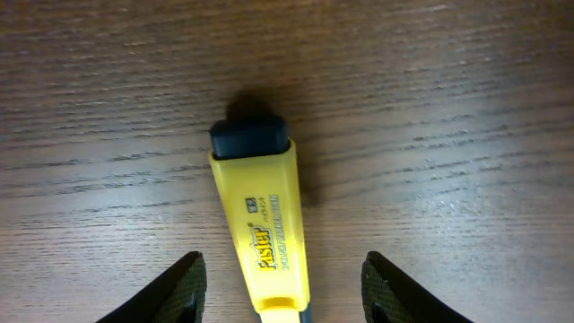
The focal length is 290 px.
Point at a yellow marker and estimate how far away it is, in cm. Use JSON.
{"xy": [252, 158], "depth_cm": 7.9}
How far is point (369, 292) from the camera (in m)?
0.089
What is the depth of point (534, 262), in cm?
12.3
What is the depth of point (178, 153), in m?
0.098
